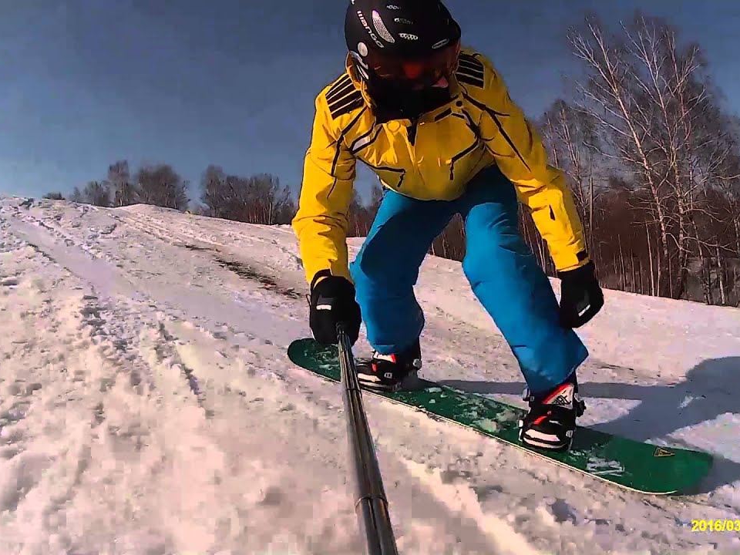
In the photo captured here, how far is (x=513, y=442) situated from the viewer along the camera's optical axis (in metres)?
2.04

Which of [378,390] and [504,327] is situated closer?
[504,327]

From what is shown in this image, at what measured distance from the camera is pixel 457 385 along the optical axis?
2.94 metres

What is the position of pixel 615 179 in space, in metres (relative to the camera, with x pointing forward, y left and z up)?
(16.37, -7.24, 2.90)

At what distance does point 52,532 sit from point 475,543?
107 centimetres

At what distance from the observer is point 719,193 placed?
14539mm

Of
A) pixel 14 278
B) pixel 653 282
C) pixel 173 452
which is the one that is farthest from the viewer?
pixel 653 282

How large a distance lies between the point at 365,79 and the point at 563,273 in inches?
39.4

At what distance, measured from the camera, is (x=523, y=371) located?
2.10 m

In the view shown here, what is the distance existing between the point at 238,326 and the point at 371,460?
2774mm

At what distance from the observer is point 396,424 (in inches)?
87.3

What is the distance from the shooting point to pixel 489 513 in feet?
4.97

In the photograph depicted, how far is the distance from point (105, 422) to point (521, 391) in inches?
77.0

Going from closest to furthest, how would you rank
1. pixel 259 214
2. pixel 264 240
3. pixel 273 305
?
pixel 273 305 → pixel 264 240 → pixel 259 214

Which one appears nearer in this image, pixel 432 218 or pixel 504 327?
pixel 504 327

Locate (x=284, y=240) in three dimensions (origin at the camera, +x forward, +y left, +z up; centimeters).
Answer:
(944, 148, 64)

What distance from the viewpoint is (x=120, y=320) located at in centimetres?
327

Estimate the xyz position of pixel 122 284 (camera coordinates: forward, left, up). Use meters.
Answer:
(4.70, 2.13, -0.06)

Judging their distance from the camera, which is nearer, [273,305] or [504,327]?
[504,327]

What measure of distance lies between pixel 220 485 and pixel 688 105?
607 inches

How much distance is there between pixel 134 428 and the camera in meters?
1.92

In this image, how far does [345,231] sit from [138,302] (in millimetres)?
2202

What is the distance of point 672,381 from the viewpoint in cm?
325
